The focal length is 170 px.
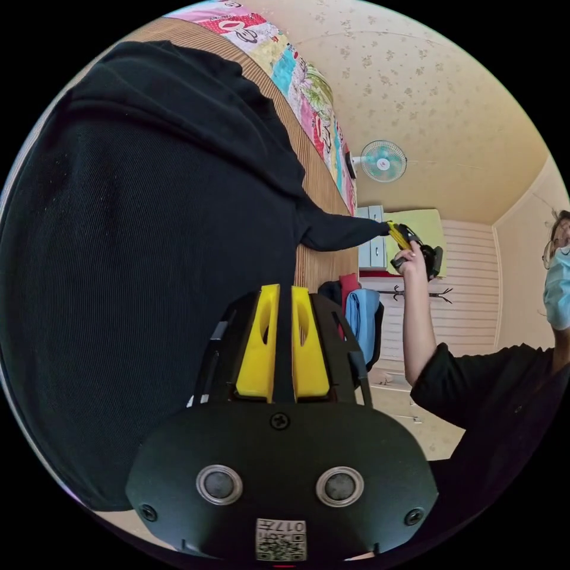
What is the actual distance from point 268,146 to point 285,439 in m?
0.318

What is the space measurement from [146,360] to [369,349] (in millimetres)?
536

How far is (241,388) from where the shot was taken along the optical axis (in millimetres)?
61

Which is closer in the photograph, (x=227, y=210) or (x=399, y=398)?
(x=227, y=210)

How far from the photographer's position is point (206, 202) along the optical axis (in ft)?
0.456

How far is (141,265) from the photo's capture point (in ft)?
0.309

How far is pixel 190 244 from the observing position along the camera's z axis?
13.1 cm

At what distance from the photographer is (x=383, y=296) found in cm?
178.7

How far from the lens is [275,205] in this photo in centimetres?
23.6

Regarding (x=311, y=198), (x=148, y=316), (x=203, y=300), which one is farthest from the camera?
(x=311, y=198)

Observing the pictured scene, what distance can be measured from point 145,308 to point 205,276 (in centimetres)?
6.4

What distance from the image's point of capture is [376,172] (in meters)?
0.823

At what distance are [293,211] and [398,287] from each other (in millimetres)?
1884

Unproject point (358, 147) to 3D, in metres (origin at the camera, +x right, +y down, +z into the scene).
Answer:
(0.500, -1.021, 0.868)

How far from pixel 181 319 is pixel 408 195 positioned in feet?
6.714

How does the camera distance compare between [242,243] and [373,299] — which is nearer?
[242,243]

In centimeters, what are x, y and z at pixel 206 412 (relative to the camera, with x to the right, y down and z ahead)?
(-2.9, 4.3, 4.5)

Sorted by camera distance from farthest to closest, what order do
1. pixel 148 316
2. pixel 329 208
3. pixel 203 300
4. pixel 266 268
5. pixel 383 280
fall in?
pixel 383 280 → pixel 329 208 → pixel 266 268 → pixel 203 300 → pixel 148 316

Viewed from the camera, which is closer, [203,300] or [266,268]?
[203,300]

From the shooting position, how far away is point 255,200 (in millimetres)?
199

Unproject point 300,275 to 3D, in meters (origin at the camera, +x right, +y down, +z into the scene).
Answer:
(0.023, -0.030, 0.344)

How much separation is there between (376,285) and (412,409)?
1.361 metres

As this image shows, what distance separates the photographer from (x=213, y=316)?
0.157 m
